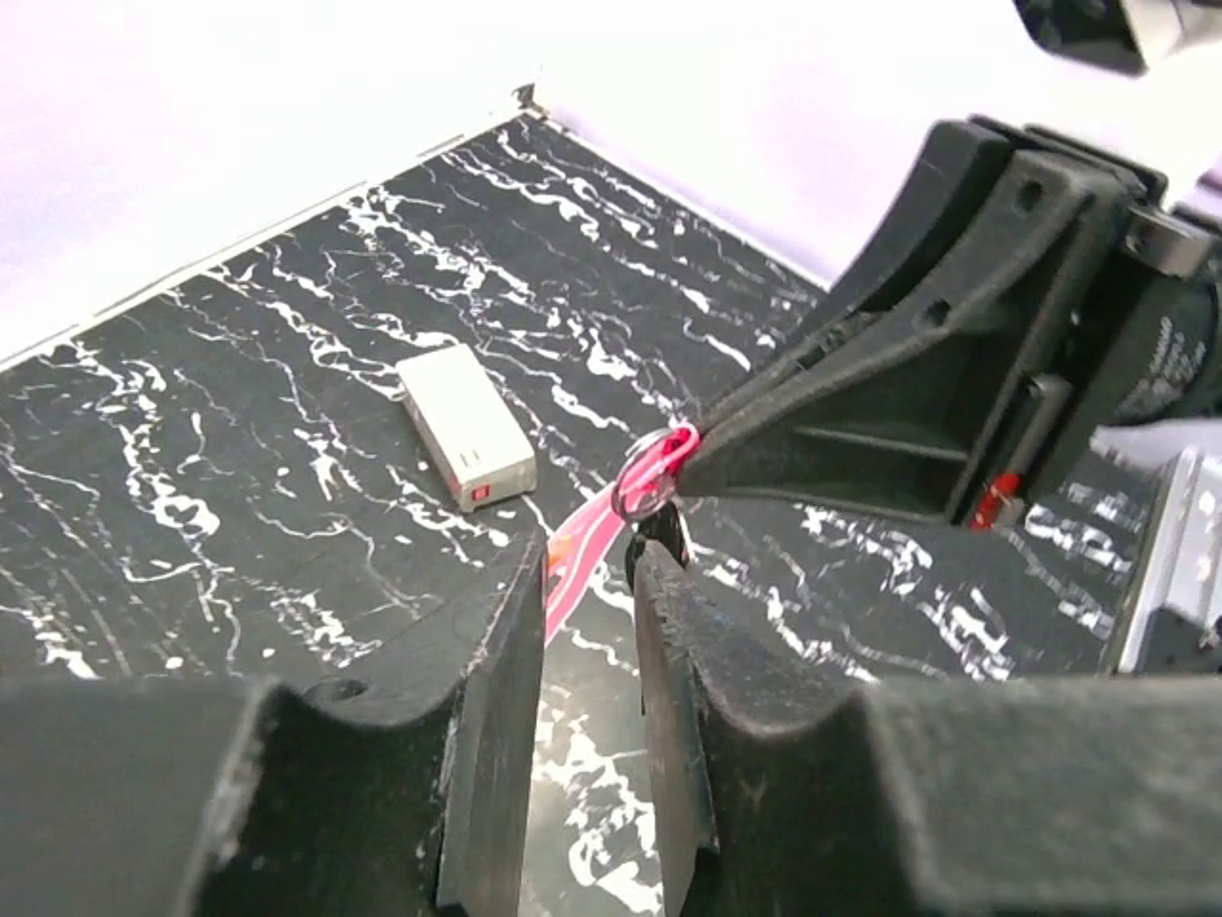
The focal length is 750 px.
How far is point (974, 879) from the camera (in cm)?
2.9
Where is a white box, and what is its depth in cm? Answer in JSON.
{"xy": [466, 423], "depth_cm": 49.6}
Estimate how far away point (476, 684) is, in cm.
7.9
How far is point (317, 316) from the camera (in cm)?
58.0
